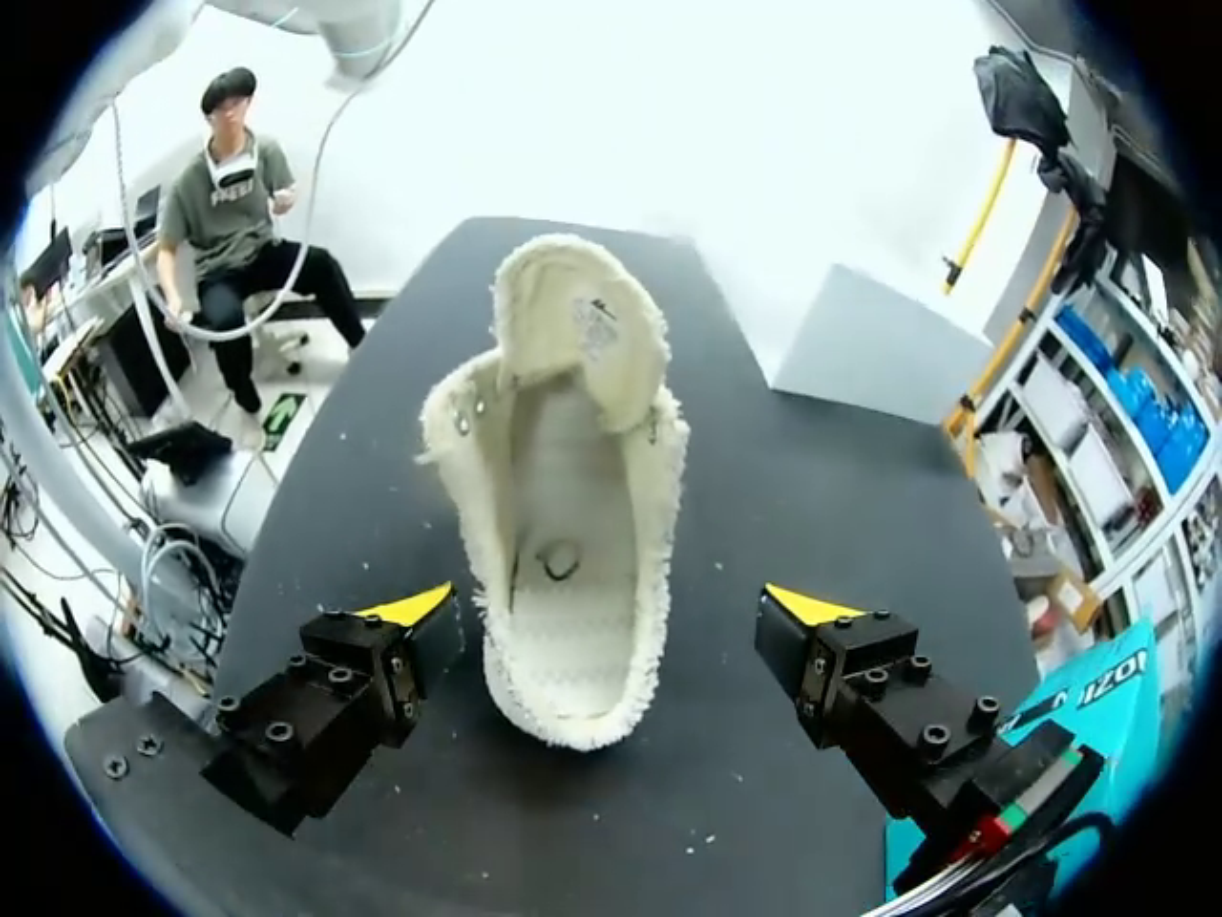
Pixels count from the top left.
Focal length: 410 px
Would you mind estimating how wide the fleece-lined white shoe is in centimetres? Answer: 8.7
